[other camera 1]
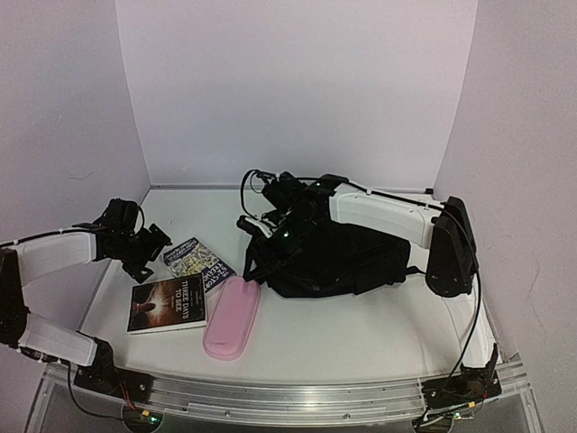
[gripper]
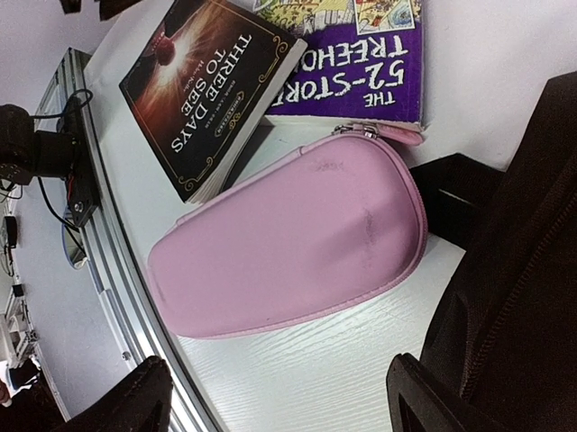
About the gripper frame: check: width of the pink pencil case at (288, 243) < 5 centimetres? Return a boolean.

False

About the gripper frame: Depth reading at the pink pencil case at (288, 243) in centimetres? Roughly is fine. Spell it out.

Eighteen centimetres

